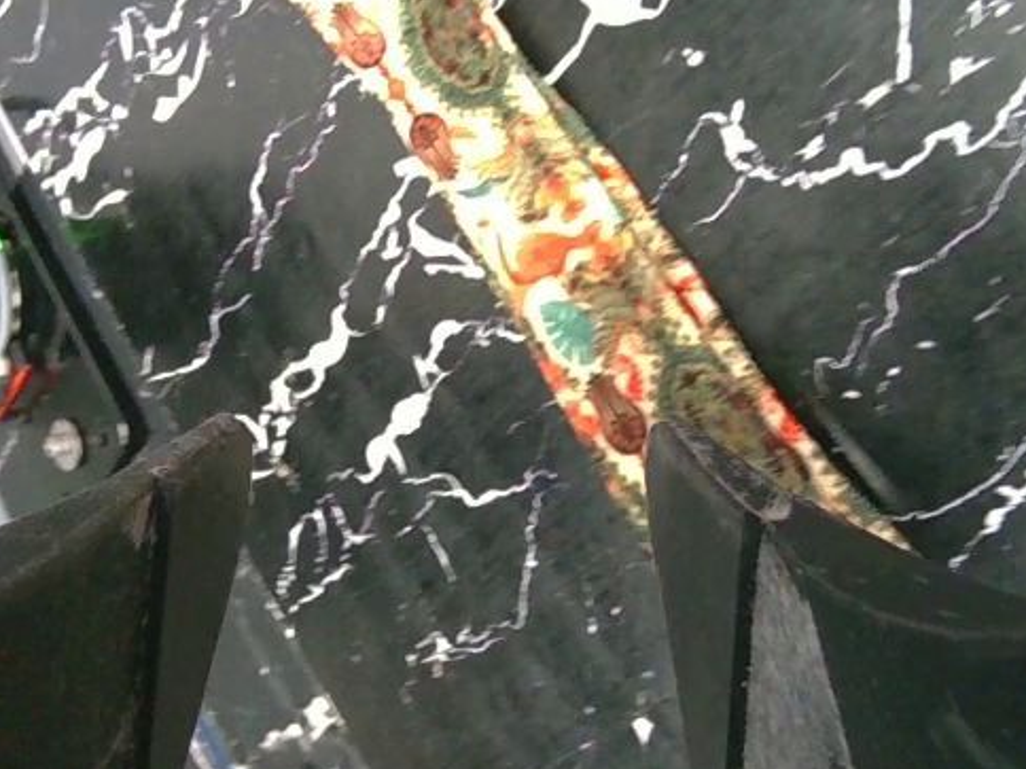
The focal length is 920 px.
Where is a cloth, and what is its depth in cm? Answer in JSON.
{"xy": [643, 359], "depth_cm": 19.4}
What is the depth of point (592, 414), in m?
0.203
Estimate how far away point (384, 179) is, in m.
0.246
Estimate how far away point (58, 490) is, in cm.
36.4
